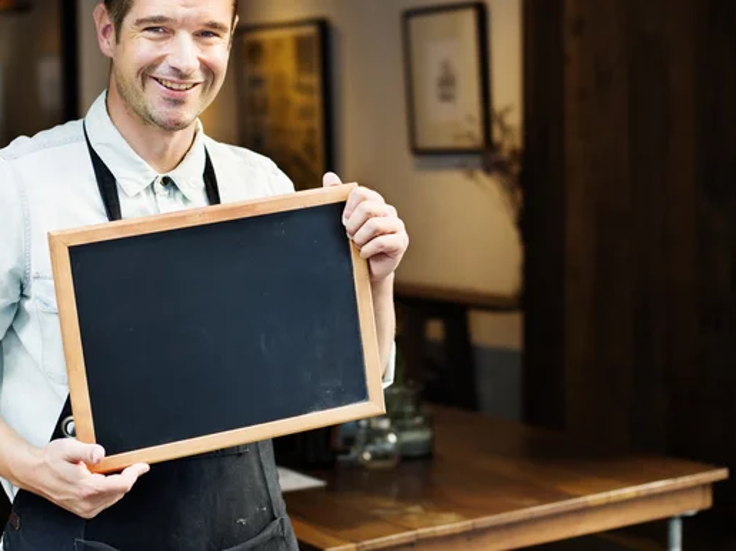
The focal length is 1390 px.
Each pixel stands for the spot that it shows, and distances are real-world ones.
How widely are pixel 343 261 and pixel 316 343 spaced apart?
0.39 feet

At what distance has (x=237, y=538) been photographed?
1.92m

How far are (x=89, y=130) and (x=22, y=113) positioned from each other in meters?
4.53

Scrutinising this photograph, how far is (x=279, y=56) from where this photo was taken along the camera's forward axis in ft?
22.6

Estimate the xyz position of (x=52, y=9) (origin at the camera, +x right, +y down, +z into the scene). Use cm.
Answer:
(-144, -122, 632)

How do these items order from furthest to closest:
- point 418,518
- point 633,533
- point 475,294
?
point 475,294, point 633,533, point 418,518

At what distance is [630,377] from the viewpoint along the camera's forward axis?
17.1 ft

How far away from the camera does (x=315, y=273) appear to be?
1.90 meters

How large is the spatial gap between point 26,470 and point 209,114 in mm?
5467

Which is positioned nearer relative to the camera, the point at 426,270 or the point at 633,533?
the point at 633,533

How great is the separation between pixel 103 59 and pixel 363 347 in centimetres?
486

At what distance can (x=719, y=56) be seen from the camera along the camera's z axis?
4.72m

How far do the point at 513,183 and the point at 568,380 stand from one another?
856mm

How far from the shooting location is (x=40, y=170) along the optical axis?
186 cm

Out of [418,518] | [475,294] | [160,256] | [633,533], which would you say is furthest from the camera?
[475,294]

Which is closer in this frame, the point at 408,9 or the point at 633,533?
the point at 633,533

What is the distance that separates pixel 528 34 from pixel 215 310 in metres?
4.02

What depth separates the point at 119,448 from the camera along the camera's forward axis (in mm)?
1743

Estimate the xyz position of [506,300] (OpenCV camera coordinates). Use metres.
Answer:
(0.58, 0.11, 5.85)

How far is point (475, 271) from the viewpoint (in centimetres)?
600

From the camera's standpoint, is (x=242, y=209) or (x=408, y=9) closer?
(x=242, y=209)

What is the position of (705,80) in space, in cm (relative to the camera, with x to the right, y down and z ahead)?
(116, -67, 479)

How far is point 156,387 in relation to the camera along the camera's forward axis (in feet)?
5.92
